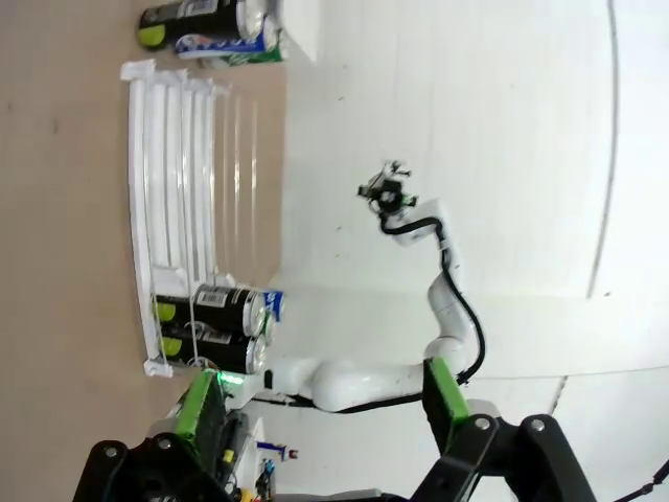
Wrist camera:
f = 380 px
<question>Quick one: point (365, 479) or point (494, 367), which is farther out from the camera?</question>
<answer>point (365, 479)</answer>
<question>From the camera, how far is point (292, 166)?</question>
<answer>approximately 6.5 ft</answer>
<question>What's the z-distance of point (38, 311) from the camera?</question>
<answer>approximately 0.8 ft</answer>
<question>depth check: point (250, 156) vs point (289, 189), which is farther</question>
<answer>point (289, 189)</answer>
